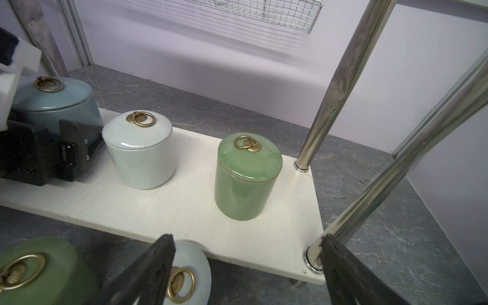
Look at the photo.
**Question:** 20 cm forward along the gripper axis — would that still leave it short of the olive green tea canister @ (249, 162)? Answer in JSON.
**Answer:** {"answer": false}

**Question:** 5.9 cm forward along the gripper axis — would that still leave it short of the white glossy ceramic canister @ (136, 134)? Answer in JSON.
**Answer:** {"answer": true}

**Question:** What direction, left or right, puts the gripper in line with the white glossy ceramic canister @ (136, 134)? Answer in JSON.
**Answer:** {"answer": "left"}

